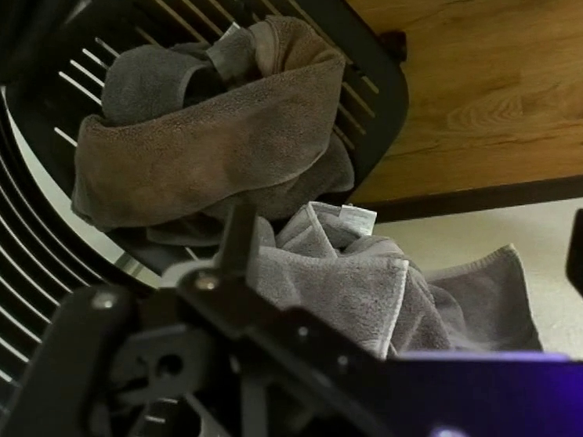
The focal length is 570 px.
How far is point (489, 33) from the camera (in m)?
1.236
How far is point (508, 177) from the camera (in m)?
1.337
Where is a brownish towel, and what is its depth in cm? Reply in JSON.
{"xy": [247, 146], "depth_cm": 75.5}
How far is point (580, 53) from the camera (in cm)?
122.5
